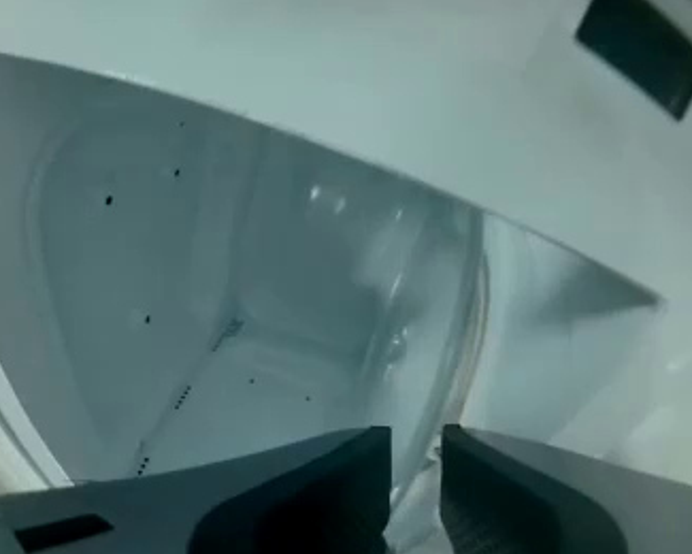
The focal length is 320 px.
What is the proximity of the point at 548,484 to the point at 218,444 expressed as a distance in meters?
0.30

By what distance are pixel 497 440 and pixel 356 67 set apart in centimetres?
8.5

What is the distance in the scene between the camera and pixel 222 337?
361 millimetres

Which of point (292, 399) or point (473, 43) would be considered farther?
point (292, 399)

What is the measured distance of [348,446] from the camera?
7.2 centimetres

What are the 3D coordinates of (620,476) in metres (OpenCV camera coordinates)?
(0.050, 0.040, 0.042)

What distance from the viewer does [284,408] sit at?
0.33 meters

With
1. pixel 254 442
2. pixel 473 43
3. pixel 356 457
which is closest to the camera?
pixel 473 43

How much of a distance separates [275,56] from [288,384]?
0.34m

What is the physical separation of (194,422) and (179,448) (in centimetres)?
2.9

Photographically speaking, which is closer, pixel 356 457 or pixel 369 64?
pixel 369 64

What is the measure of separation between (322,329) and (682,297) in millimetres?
332

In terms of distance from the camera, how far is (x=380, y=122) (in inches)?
2.02

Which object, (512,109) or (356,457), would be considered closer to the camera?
(512,109)

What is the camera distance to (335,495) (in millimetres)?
61

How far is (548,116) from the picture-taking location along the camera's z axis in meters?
0.04

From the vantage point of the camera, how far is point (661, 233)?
4.8 cm

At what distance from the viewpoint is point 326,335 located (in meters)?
0.36

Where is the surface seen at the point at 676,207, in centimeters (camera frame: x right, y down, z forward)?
(6.8, -1.5, 4.5)

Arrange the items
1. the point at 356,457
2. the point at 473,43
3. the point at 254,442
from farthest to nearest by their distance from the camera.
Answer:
the point at 254,442
the point at 356,457
the point at 473,43

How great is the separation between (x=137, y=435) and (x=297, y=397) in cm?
15.7

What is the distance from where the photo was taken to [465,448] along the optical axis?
6.5 cm

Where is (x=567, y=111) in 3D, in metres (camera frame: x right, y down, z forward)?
(0.037, -0.029, 0.043)
